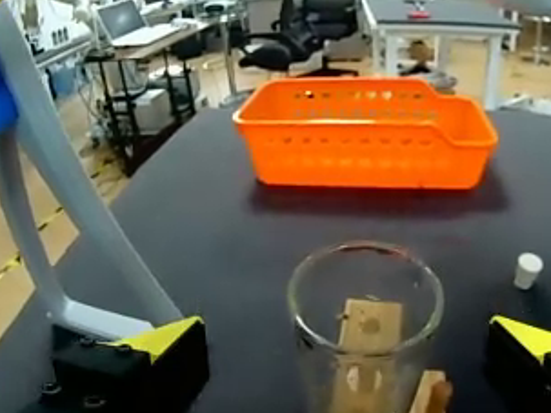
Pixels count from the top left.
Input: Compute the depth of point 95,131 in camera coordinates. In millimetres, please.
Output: 2649 mm.
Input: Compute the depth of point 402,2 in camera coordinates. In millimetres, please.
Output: 1986 mm.
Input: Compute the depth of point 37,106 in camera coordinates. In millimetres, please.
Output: 177 mm.
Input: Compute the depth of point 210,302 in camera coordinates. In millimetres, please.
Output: 327 mm.
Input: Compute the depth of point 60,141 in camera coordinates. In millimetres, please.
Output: 191 mm.
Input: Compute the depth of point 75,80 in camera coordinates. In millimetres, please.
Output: 4309 mm.
